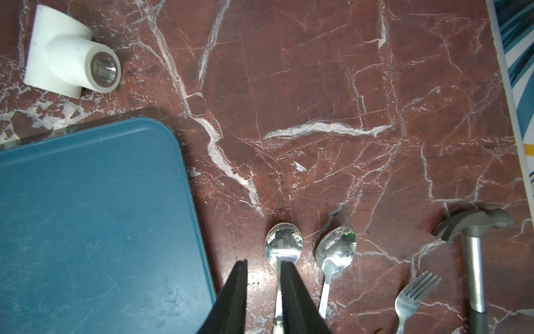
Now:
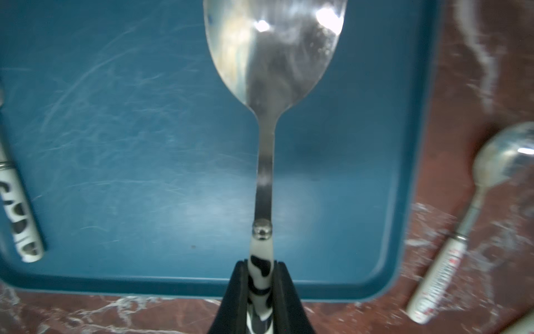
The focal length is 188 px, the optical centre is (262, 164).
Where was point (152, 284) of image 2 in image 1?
out of view
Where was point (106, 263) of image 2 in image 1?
out of view
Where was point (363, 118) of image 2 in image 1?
[167, 247]
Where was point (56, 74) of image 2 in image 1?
out of view
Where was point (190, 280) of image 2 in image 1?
out of view
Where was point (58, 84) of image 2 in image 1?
out of view
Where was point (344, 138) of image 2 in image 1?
[157, 266]
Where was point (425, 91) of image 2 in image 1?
[198, 221]
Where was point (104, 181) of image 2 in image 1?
out of view
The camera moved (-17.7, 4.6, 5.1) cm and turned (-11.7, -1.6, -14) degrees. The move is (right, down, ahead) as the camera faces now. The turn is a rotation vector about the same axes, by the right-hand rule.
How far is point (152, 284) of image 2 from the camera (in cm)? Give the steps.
Same point in image 1: out of view, so can't triangulate
Depth ≈ 18.1 cm
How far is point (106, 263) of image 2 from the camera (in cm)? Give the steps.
Same point in image 1: out of view, so can't triangulate
Depth ≈ 18.0 cm
